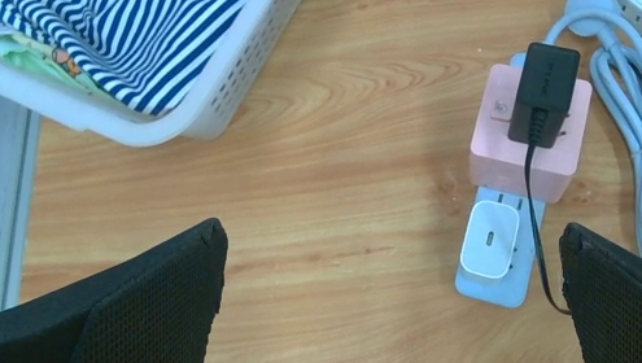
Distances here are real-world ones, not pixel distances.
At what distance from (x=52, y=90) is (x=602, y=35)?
1.188 ft

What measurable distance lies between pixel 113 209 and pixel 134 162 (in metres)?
0.04

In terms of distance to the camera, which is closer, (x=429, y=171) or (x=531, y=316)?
(x=531, y=316)

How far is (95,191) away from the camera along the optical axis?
456mm

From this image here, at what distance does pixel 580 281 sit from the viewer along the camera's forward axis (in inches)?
4.95

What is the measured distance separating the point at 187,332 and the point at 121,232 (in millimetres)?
335

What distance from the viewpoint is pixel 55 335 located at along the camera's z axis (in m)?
0.08

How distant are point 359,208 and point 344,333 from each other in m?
0.09

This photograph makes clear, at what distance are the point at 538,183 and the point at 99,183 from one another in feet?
1.08

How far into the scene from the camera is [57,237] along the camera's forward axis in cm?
45.2

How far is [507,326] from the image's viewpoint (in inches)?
13.90

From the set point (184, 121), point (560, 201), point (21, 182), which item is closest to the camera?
point (184, 121)

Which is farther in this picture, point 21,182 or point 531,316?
point 21,182

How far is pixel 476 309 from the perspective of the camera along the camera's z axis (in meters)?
0.36

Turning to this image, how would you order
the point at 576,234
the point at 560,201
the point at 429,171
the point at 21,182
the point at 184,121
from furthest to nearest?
the point at 21,182 → the point at 429,171 → the point at 560,201 → the point at 184,121 → the point at 576,234

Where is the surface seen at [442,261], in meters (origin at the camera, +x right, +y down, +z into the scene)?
(0.083, 0.054, 0.376)

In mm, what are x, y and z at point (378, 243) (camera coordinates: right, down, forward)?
(41, 43, 390)

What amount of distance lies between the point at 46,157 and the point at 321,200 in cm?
23.1

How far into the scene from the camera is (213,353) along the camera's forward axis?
0.40 meters

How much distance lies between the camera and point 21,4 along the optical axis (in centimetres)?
43.2

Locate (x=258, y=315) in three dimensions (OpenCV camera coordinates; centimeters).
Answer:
(-4.1, 9.2, 39.6)

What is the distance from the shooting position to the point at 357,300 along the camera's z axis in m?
0.38
